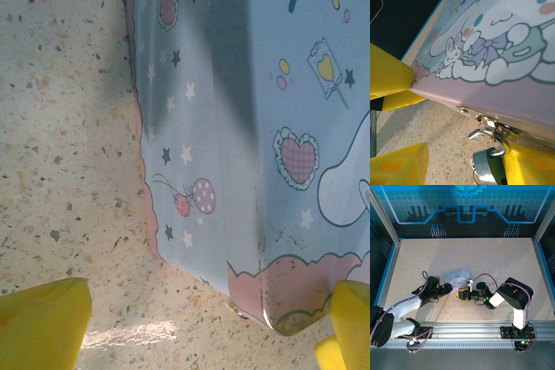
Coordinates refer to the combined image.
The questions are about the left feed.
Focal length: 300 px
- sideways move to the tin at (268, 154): 0.014 m right
